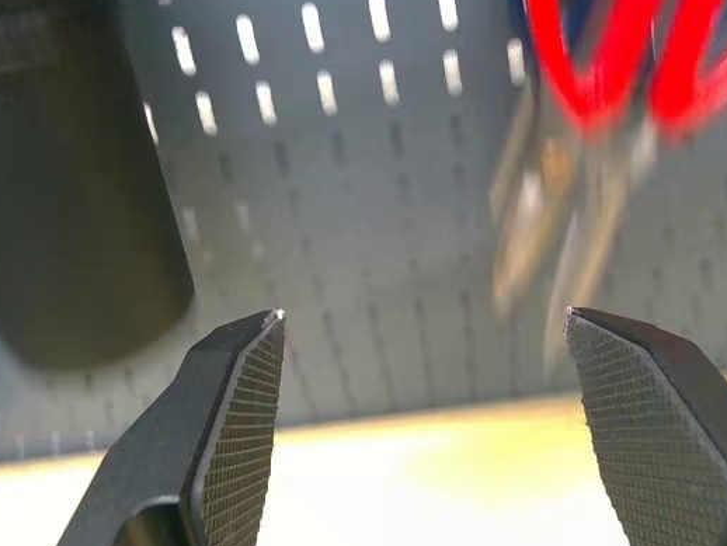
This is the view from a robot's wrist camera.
Let me know the depth of point (599, 445).
9.1 centimeters
How distant is point (253, 445) from point (322, 284)?
18.1 centimeters
Point (183, 10): more than 8 centimeters from the lens or not? Return a boolean.
True
How much greater is the camera distance to point (322, 284) than to point (253, 445)?
18.0 centimeters
Point (374, 277) — depth?
25.6 centimeters
Work out how far point (626, 338) is from the camera's viewpoint.
8.2 centimeters
Point (599, 445) and point (374, 277): distance?
17.0 centimeters
